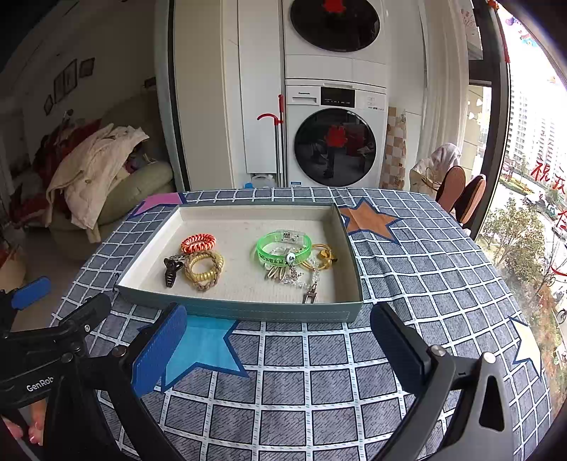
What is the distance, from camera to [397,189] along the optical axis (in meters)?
1.286

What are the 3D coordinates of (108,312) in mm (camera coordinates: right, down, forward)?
(-128, 53, 122)

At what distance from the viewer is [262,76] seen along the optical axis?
0.975 m

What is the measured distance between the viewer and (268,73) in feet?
3.153

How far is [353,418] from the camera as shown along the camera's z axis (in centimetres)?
13.1

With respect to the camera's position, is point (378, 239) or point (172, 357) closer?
point (172, 357)

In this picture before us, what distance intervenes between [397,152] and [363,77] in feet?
1.725

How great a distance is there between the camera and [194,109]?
0.858 metres

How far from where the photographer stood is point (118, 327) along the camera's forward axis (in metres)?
0.202

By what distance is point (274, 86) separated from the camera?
1.008 meters

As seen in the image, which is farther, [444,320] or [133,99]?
[133,99]

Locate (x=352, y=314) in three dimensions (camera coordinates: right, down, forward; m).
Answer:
(0.076, 0.073, 0.204)

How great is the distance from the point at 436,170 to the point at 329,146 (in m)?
0.620

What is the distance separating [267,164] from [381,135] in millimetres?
734

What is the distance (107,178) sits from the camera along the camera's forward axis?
793 millimetres

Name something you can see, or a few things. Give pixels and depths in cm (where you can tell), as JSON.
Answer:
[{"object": "clasp", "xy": [312, 290], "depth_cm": 24.4}, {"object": "orange coil band", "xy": [198, 242]}, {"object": "green bangle", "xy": [284, 248]}, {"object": "brown braided band", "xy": [204, 270]}, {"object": "shallow grey-green tray", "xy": [248, 310], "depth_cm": 20.7}]

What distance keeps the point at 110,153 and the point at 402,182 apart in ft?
5.742

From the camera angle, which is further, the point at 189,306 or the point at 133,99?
the point at 133,99
